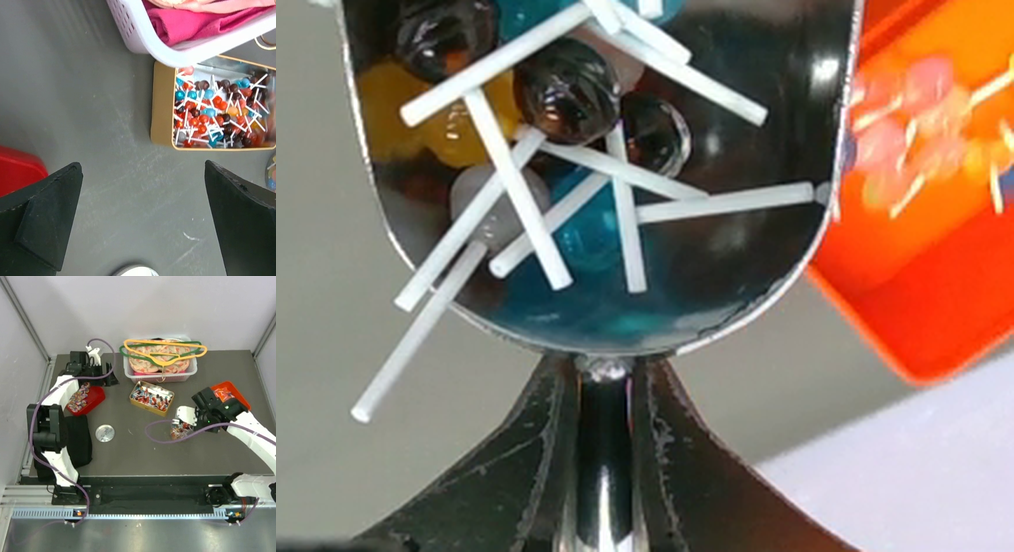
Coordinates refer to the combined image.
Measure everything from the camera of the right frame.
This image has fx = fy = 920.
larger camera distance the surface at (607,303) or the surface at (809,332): surface at (809,332)
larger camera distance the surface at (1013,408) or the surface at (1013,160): surface at (1013,408)
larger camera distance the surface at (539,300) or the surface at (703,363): surface at (703,363)
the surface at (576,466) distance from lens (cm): 9.8
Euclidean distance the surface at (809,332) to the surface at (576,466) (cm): 35.7
